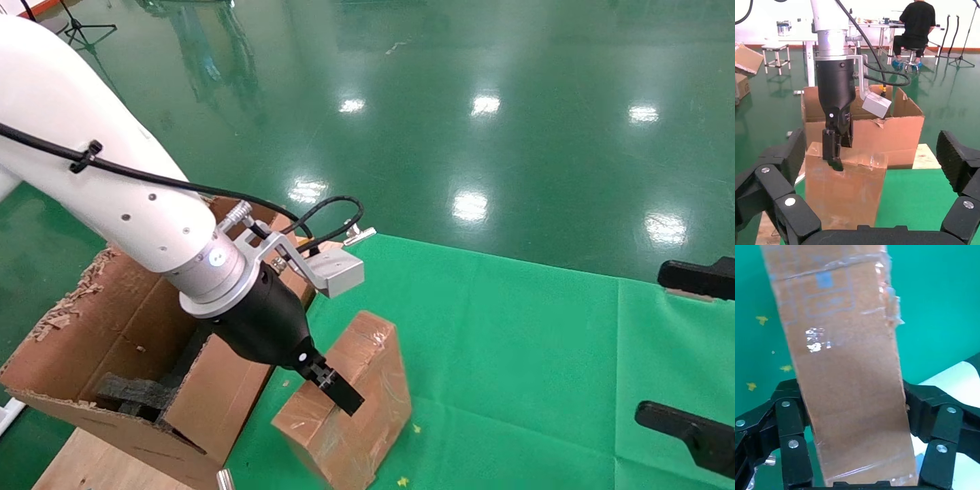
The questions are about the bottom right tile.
| distance from camera to the point at (900,333) | 41.0 cm |
| range to the point at (923,267) | 38.3 cm |
| range offset the point at (957,358) behind the point at (945,265) | 6.4 cm |
| the point at (737,386) distance from lens | 38.3 cm |
| the point at (746,355) depth estimate | 36.8 cm |
| the point at (759,281) observed depth | 33.6 cm |
